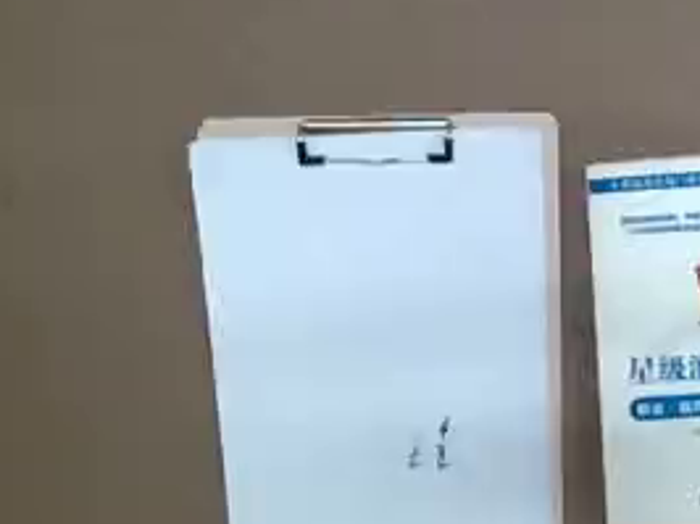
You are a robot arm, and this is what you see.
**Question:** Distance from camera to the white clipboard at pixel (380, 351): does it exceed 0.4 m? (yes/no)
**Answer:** Yes.

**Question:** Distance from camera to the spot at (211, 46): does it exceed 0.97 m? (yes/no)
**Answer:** No.

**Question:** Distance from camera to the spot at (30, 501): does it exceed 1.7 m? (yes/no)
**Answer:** No.

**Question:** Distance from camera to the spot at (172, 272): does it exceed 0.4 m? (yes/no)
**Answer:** Yes.

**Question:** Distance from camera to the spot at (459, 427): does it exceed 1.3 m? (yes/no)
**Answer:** No.

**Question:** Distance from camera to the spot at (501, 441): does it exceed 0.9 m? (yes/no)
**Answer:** No.

